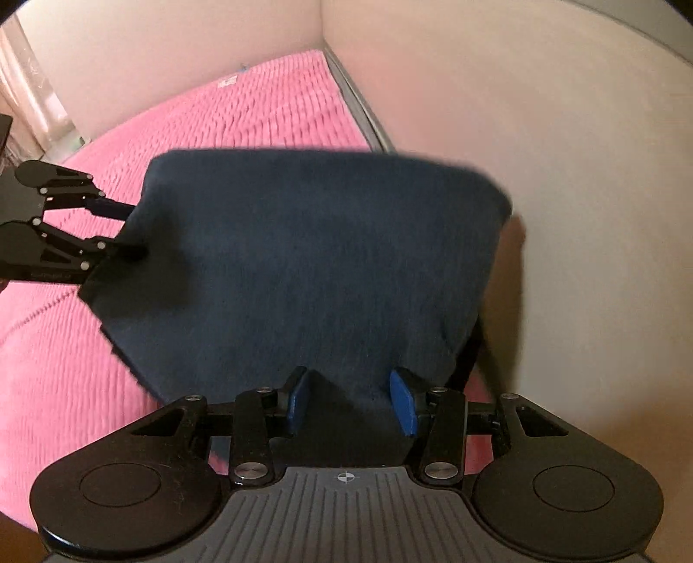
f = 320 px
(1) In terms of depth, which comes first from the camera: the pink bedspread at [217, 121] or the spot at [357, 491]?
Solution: spot at [357, 491]
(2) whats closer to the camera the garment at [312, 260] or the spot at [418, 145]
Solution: garment at [312, 260]
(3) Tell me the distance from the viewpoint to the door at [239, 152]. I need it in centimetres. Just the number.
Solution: No door in this image.
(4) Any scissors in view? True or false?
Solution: False.
